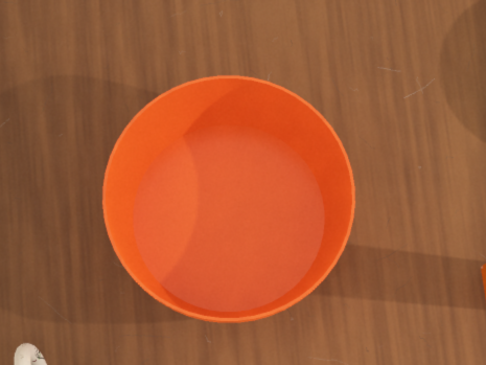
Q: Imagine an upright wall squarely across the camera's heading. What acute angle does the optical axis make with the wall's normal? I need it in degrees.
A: Roughly 75 deg
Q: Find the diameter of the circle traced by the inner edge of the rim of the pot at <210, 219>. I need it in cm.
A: Roughly 16.1 centimetres
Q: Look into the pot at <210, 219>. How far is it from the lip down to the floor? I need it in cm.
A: Roughly 6.2 centimetres
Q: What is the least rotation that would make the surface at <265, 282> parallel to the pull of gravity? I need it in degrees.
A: Roughly 90 deg
